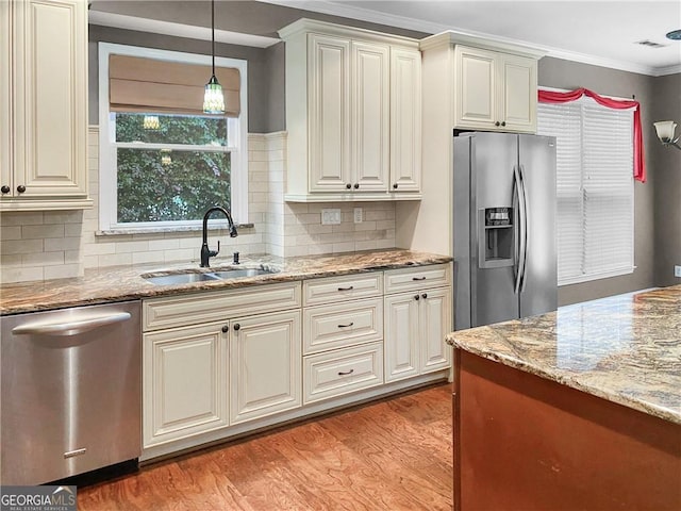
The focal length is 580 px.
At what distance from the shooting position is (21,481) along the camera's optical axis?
248cm

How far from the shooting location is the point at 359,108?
12.7ft

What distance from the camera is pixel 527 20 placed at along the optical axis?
14.8 feet

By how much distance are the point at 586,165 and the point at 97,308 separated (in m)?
4.93

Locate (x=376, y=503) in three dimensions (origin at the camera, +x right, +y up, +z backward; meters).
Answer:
(0.16, -1.08, -2.54)

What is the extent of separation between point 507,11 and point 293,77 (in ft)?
5.62

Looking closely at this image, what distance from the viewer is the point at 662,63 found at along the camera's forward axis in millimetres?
6059

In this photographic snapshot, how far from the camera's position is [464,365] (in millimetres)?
1868

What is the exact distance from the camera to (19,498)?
2463 millimetres

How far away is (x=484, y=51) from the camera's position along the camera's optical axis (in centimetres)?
407

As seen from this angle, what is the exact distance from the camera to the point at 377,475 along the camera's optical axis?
9.13 ft

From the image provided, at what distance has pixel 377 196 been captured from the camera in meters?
4.00

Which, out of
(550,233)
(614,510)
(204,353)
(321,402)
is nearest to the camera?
(614,510)

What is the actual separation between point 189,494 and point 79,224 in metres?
1.54

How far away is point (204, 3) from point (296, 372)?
89.9 inches

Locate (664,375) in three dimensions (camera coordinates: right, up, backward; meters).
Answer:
(0.83, -0.31, -1.50)

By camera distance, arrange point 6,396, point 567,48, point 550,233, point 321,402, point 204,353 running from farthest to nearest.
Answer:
1. point 567,48
2. point 550,233
3. point 321,402
4. point 204,353
5. point 6,396

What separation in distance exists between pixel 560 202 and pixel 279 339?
3.57 metres

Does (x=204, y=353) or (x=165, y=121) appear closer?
(x=204, y=353)

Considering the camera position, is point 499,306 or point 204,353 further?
point 499,306

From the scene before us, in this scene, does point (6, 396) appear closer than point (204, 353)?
Yes

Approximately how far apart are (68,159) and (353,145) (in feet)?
5.82

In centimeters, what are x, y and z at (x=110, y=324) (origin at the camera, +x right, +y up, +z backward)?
(-104, -31, -263)
